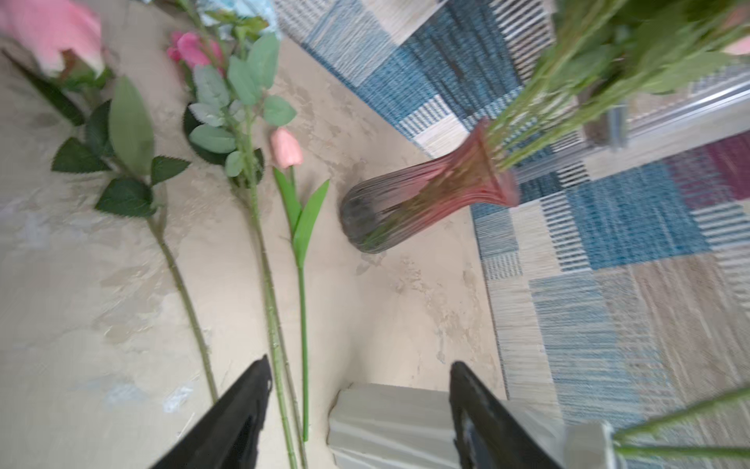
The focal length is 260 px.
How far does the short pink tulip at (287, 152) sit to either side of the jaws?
Left 3.5 inches.
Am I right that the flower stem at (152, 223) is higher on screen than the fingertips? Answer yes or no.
Yes.
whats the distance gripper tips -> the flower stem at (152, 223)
Around 8.8 inches.
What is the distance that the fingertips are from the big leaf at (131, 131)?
Around 9.8 inches.
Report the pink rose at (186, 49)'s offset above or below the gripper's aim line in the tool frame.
Up 4.6 inches.
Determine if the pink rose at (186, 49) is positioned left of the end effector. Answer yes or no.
Yes.
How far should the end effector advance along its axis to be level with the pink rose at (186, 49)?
Around 9.2 inches.
